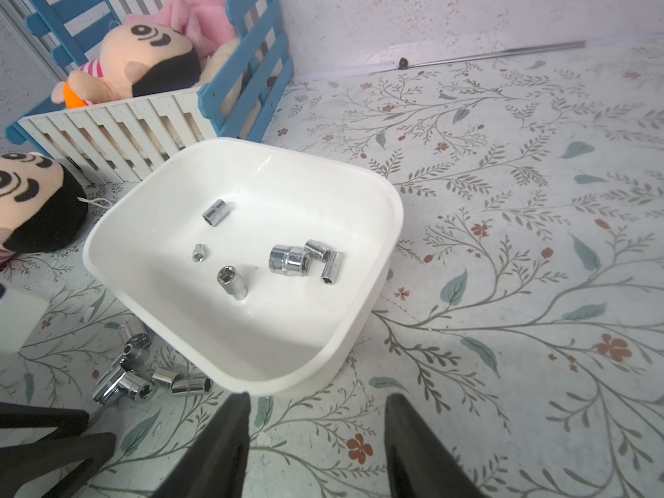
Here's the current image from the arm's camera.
Sideways move to line up with the toy crib, please.
A) right 26.7cm
B) left 26.7cm
=> B) left 26.7cm
Need the vertical delta between the gripper's pointing axis and the toy crib in end-effector coordinates.
A) down 3.9cm
B) up 3.9cm
=> B) up 3.9cm
What depth would a depth sensor at the camera report for the toy crib?
A) 36.9cm
B) 11.6cm
C) 20.7cm
D) 6.5cm
=> A) 36.9cm
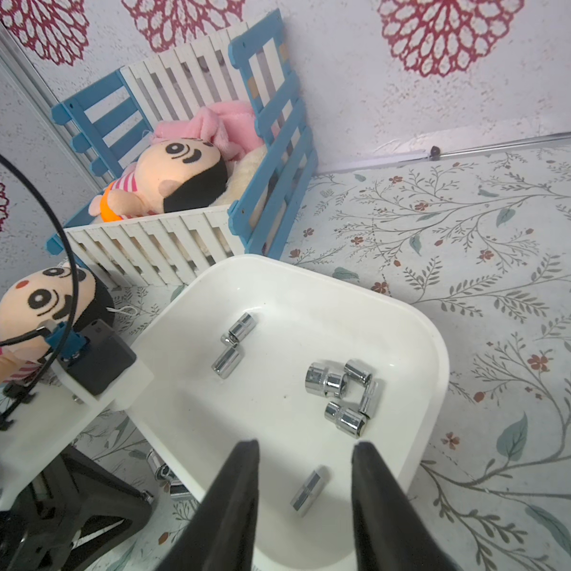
Sideways move to line up with the striped plush doll at pixel (35, 300), please.
A) right 28.9cm
B) left 28.9cm
=> B) left 28.9cm
What depth would a depth sensor at the camera report for the toy crib?
A) 5.4cm
B) 20.9cm
C) 41.0cm
D) 10.6cm
=> C) 41.0cm
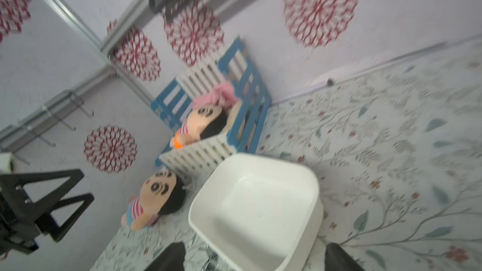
Sideways move to line up with the plush doll at pixel (163, 193), please.
A) right 22.9cm
B) left 22.9cm
=> B) left 22.9cm
What depth would a depth sensor at the camera report for the plush doll at pixel (163, 193)?
A) 23.7cm
B) 11.9cm
C) 47.3cm
D) 6.0cm
=> C) 47.3cm
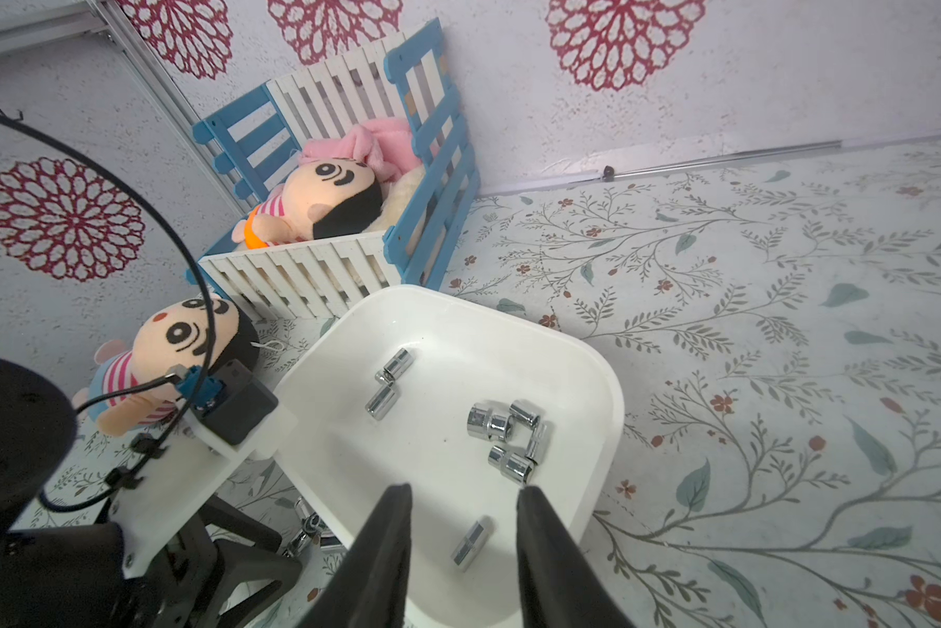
Sideways move to line up with the toy crib, please.
A) right 18.6cm
B) left 18.6cm
=> B) left 18.6cm
What depth would a depth sensor at the camera report for the striped plush doll at pixel (171, 338)?
A) 34.6cm
B) 22.5cm
C) 81.9cm
D) 53.2cm
=> A) 34.6cm
